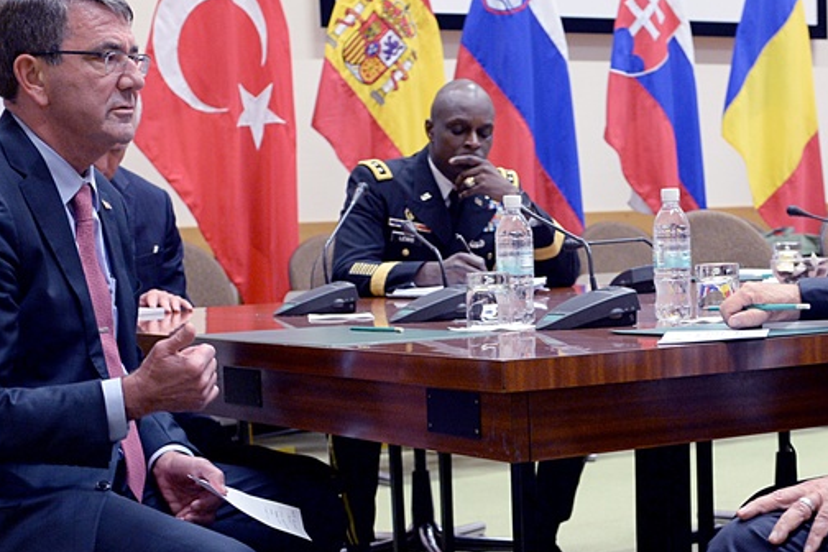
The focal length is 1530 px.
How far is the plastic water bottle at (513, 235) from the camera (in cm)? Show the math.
Edges: (512, 194), (515, 276)
Real size across the line of sight ≈ 13.5 cm
Size in the image = √((515 - 512)² + (276 - 194)²) = 82 px
Depth = focal length × real size / size in the image = 1530 × 13.5 / 82 = 251.9 cm
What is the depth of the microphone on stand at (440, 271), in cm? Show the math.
Edges: (408, 219), (408, 322)
Real size across the line of sight ≈ 17.0 cm
Size in the image = 322 - 219 = 103 px
Depth = focal length × real size / size in the image = 1530 × 17.0 / 103 = 252.5 cm
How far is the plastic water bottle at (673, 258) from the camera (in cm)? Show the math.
Edges: (670, 187), (675, 326)
Real size across the line of sight ≈ 21.7 cm
Size in the image = √((675 - 670)² + (326 - 187)²) = 139 px
Depth = focal length × real size / size in the image = 1530 × 21.7 / 139 = 238.9 cm
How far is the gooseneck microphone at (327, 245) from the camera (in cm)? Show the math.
Edges: (366, 184), (284, 315)
Real size across the line of sight ≈ 28.7 cm
Size in the image = √((366 - 284)² + (315 - 184)²) = 155 px
Depth = focal length × real size / size in the image = 1530 × 28.7 / 155 = 283.3 cm
